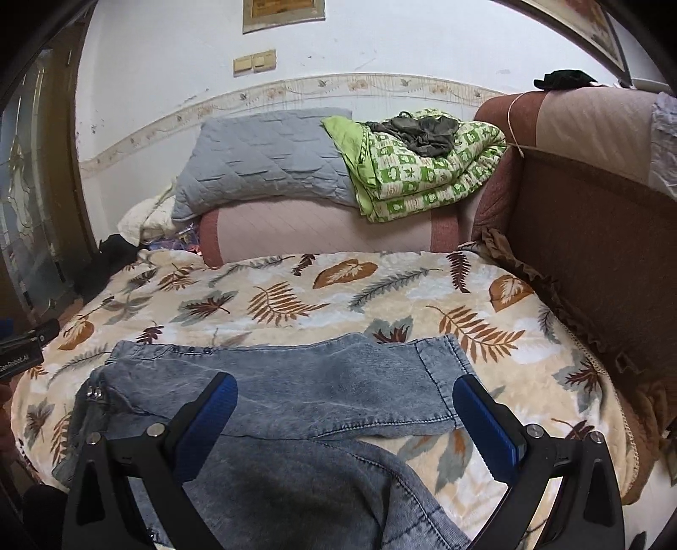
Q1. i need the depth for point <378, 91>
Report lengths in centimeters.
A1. 70.8 cm

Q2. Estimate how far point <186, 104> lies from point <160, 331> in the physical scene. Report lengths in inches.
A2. 36.5 in

